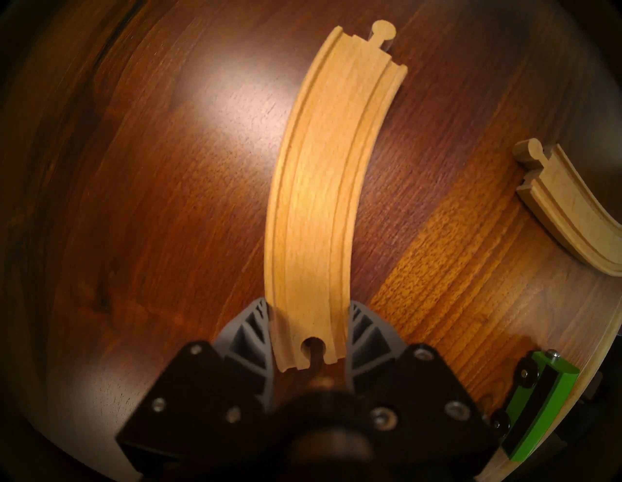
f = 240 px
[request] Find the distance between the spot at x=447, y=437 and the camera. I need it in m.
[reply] 0.044 m
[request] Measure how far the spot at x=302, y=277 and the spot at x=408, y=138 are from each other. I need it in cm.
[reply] 8.6 cm
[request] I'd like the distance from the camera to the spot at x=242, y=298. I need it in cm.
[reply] 12.2 cm
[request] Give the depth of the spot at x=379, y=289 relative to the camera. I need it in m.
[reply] 0.121 m
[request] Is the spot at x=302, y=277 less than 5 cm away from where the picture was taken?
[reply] no
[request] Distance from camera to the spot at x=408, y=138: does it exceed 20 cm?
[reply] no
